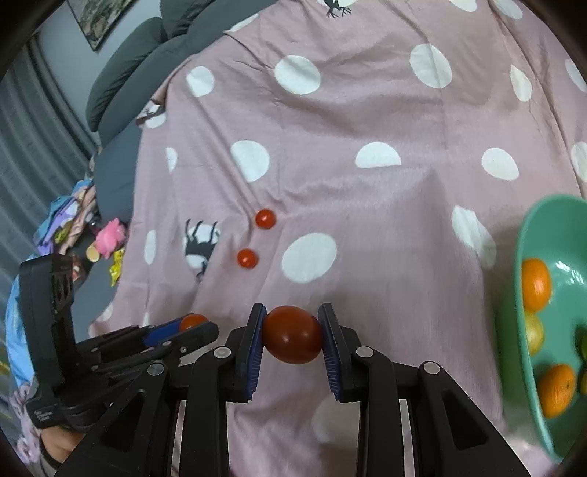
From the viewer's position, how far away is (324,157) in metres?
0.32

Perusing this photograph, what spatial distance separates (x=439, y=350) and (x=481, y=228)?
0.14 m

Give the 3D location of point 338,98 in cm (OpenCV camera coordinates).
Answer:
(6.5, -21.6, 26.3)

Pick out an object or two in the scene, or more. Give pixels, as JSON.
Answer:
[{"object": "orange", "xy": [536, 283]}, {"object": "grey cushion", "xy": [128, 62]}, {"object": "pale yellow fruit", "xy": [534, 336]}]

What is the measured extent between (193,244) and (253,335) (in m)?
0.27

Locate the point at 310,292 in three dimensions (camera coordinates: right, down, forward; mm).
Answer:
(18, 42, 230)

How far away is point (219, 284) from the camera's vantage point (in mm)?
264

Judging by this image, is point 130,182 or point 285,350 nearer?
point 285,350

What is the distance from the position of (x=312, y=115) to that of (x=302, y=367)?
32.6 centimetres

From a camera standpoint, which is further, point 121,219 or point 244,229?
point 121,219

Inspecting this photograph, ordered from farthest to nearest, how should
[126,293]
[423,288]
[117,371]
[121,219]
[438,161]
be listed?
[121,219], [126,293], [438,161], [423,288], [117,371]

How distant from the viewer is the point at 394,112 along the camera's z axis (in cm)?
25.6

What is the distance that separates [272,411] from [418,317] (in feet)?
0.45

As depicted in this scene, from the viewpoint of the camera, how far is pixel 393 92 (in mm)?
236

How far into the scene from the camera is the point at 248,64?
0.868 ft

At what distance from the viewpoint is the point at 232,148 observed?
1.060 feet

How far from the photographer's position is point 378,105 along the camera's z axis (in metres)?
0.26

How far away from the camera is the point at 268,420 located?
0.423 feet
